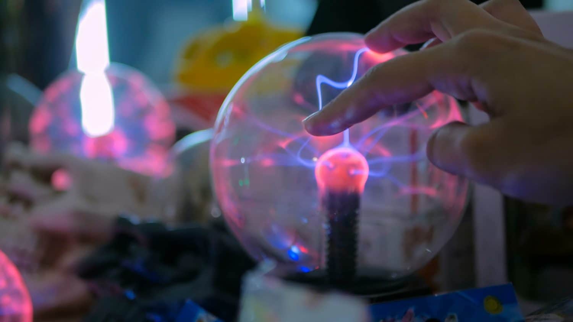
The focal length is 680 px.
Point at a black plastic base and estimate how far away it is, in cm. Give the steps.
Position in the image: (366, 286)
Edges: (284, 278), (431, 292)
Span in the image = √((431 - 284)² + (292 - 278)²) = 148 px
Physical span ≈ 7.4 cm
Distance from the camera = focal length × physical span / span in the image = 680 × 7.4 / 148 = 34.0 cm
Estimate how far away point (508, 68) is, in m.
0.277
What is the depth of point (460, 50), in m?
0.286
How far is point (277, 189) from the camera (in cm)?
36.0
